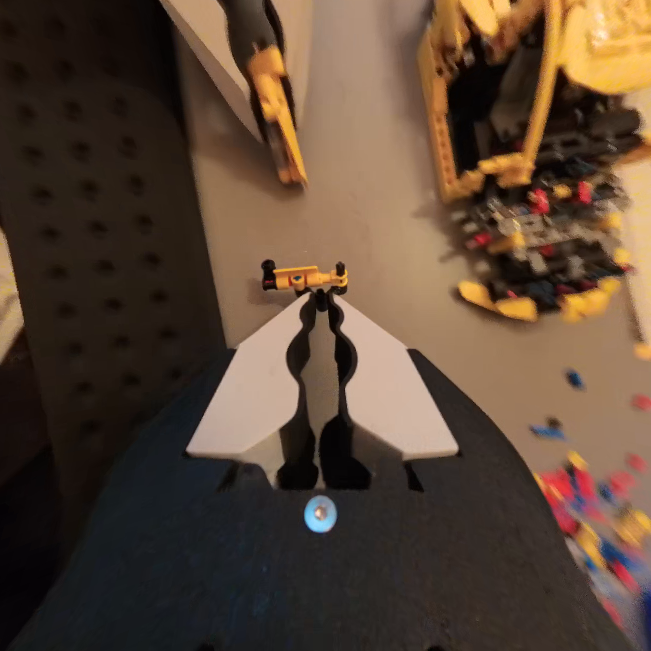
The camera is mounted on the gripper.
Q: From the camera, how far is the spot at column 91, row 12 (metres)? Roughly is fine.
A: I'd say 0.15 m.
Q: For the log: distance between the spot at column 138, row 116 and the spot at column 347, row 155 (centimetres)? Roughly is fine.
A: Approximately 12 cm.
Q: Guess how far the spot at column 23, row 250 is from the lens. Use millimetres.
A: It's roughly 145 mm from the lens.
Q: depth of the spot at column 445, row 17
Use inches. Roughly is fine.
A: Somewhere near 6 in.
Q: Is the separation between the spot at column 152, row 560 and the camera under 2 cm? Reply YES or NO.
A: NO
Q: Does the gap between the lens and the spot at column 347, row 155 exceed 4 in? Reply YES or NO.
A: YES
